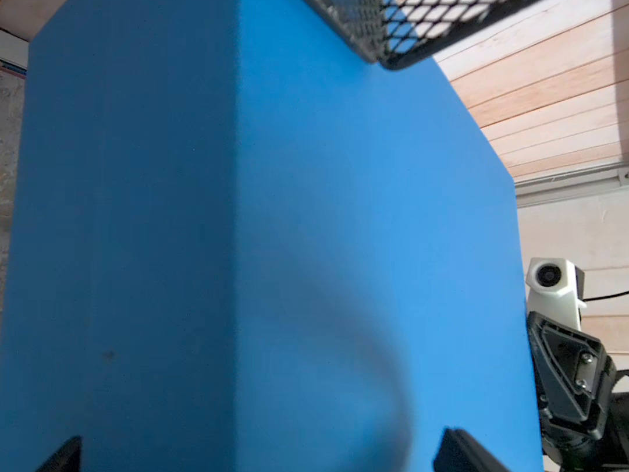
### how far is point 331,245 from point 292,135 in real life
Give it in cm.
2.3 cm

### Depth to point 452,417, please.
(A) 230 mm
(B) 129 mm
B

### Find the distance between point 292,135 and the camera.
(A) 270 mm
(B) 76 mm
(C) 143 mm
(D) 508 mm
B

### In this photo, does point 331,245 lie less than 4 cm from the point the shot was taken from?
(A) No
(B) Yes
A

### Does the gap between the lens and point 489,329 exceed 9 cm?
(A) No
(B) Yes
B

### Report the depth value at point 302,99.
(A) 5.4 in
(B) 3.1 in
B

